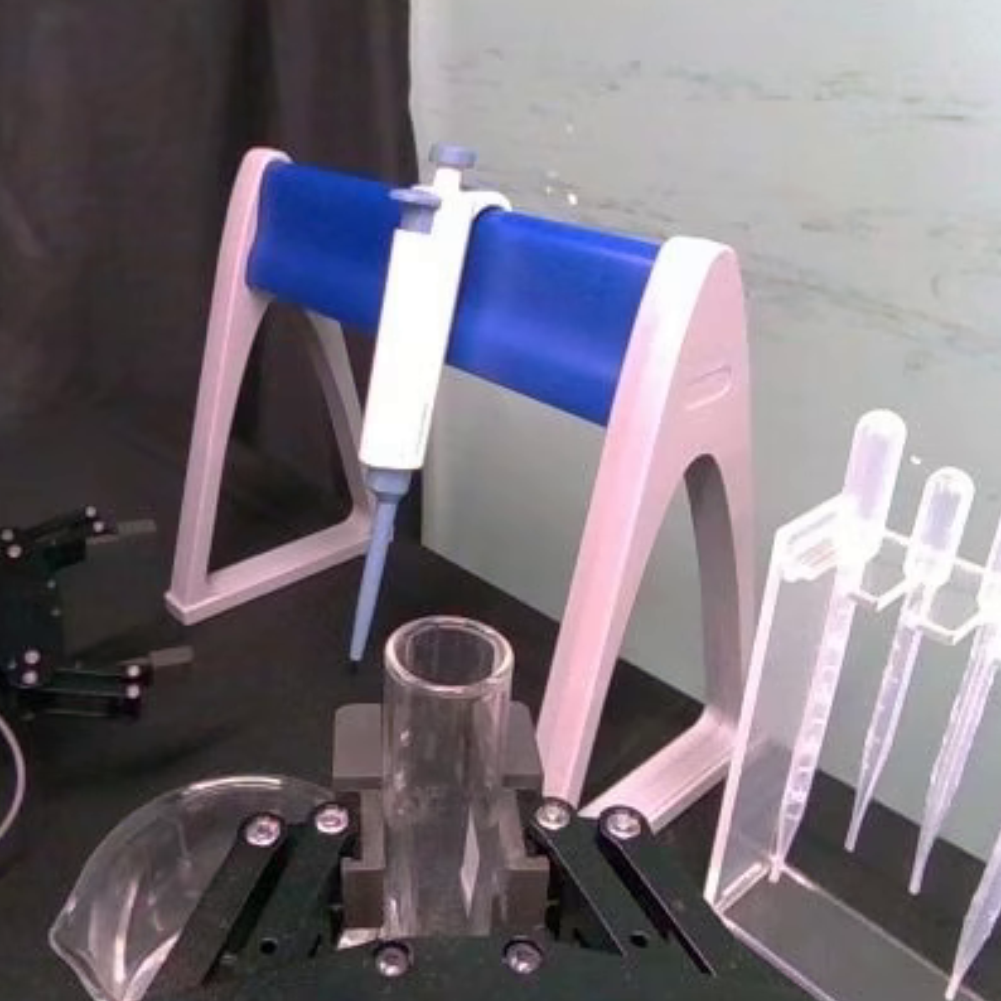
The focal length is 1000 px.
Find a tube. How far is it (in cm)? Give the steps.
Position in the image: (450, 664)
Edge pixels: (384, 777), (500, 779)
Apparent size = √((500 − 384)² + (779 − 777)²) = 116 px
Actual size ≈ 1.7 cm
Distance from the camera = focal length × actual size / apparent size = 1000 × 1.7 / 116 = 14.7 cm
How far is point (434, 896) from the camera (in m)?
0.144
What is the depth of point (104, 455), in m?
0.819
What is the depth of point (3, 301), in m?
0.826
